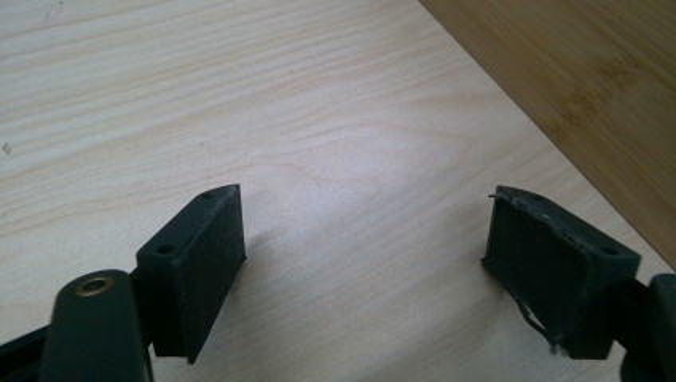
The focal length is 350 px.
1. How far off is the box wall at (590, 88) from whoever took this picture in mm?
103
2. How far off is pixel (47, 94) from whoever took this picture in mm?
136
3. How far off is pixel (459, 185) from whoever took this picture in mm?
115
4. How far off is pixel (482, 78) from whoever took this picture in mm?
139
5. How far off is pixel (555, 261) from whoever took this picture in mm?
69
